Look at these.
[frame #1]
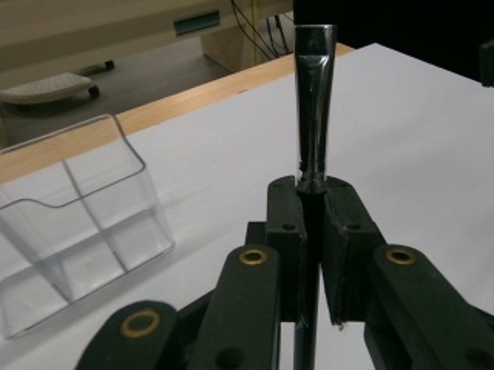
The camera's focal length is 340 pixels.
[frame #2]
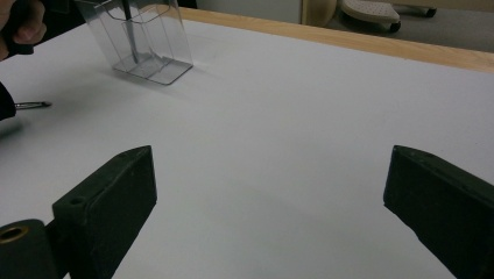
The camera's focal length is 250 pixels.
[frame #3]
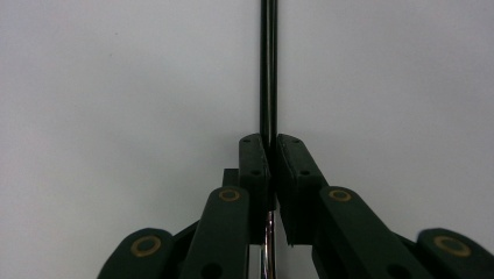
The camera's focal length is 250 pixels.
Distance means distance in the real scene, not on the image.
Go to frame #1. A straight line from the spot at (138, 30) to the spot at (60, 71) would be 331 millimetres long.
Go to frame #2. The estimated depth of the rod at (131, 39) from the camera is 312 millimetres.
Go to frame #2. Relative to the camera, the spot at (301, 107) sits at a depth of 288 millimetres.
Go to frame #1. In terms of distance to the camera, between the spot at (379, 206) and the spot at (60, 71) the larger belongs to the spot at (60, 71).
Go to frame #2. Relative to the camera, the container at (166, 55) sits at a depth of 324 millimetres.
